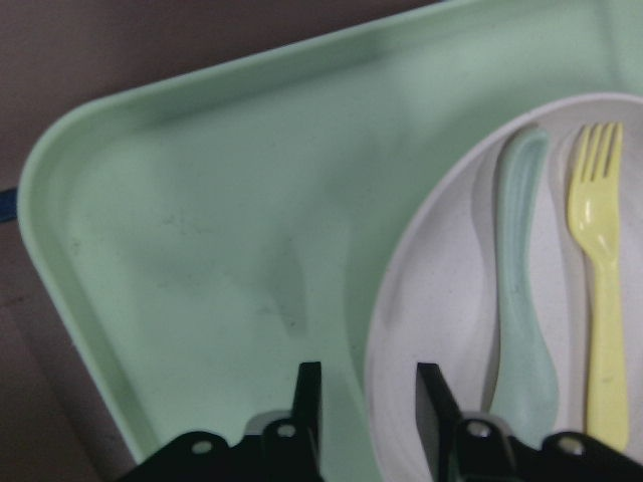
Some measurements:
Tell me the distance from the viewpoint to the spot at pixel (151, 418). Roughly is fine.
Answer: Maybe 17cm.
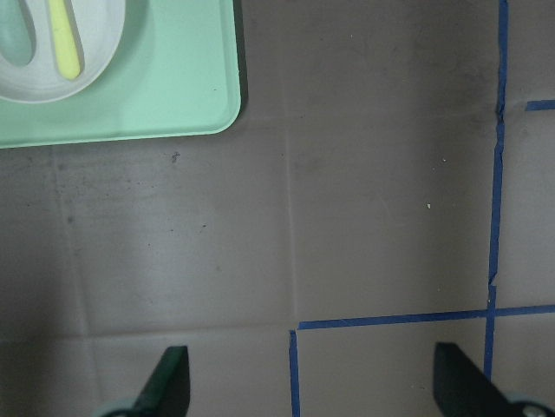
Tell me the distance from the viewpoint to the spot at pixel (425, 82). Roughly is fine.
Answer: Maybe 42cm.
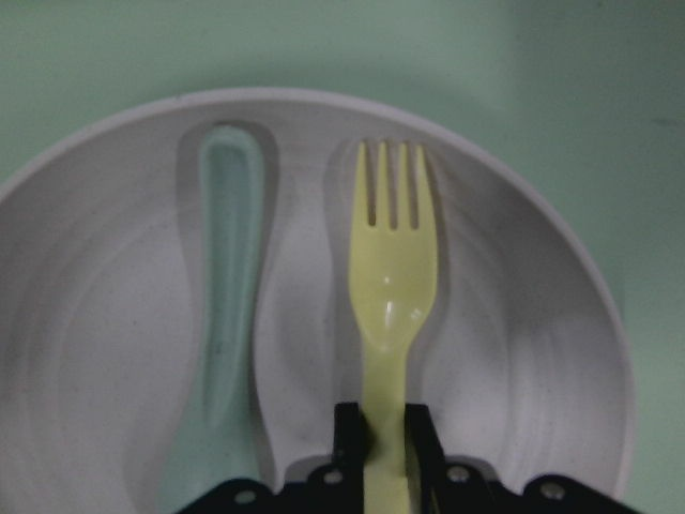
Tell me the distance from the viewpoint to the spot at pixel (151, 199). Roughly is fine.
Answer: Maybe 14cm.
